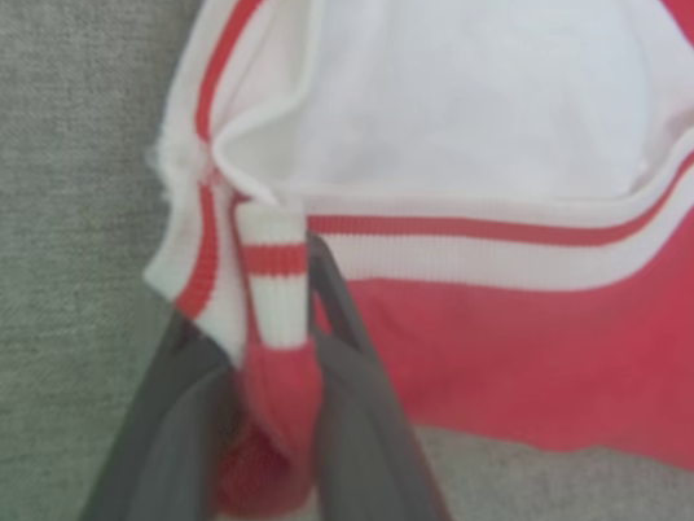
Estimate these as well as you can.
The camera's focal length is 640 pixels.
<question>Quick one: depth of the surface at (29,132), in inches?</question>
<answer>4.4</answer>
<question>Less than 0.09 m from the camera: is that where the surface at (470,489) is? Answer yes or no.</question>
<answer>no</answer>
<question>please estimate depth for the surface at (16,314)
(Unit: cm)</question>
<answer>10.8</answer>
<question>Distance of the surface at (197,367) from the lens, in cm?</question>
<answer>7.4</answer>
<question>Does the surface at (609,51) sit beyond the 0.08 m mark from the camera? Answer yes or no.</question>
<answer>yes</answer>
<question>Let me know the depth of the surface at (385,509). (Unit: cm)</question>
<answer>6.5</answer>
